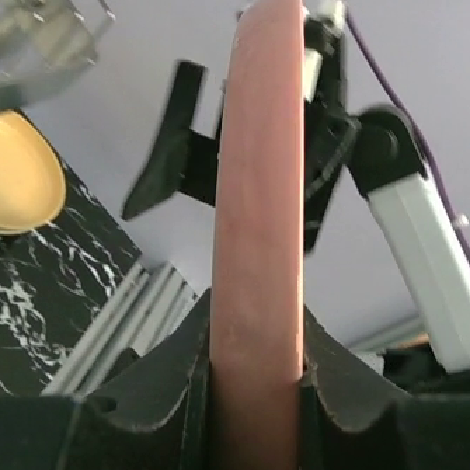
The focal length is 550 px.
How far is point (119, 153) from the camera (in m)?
0.83
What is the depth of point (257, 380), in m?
0.09
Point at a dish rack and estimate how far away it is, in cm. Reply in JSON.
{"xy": [28, 44], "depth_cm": 27.6}
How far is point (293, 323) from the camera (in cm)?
9.3
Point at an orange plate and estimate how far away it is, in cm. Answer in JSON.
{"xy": [258, 219], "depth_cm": 9.7}
